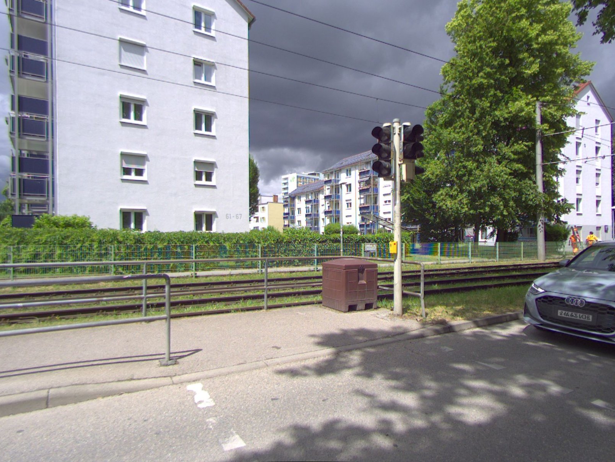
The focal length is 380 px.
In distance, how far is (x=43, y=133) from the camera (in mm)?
18372

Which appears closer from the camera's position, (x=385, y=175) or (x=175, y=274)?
(x=385, y=175)

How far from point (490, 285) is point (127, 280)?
10864mm

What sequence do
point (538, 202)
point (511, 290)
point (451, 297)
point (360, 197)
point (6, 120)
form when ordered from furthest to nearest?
point (360, 197)
point (538, 202)
point (6, 120)
point (511, 290)
point (451, 297)

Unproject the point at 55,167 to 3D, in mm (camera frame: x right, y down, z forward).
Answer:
(-11683, -2824, 17621)

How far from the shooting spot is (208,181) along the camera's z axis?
21779mm

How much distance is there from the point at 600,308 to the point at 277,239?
1291cm

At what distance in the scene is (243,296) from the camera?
9057 mm

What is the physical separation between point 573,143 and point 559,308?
42.2 metres

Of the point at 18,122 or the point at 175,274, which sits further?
the point at 18,122

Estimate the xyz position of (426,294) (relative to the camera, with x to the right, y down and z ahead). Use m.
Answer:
(2.99, 1.53, 9.48)

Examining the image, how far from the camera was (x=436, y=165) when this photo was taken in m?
25.4

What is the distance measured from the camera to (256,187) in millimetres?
41671

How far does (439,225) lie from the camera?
27.0 m

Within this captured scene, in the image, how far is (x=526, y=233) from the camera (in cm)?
3816

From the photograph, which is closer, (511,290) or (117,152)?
(511,290)

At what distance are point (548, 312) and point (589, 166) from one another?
44.1 meters

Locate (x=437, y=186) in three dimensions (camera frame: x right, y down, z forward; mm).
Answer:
(8436, -2728, 24437)

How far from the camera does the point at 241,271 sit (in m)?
13.8

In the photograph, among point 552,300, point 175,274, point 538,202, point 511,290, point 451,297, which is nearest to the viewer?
point 552,300

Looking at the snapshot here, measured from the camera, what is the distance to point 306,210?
262 feet

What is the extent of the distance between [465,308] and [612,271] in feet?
6.92

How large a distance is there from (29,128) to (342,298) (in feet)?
61.7
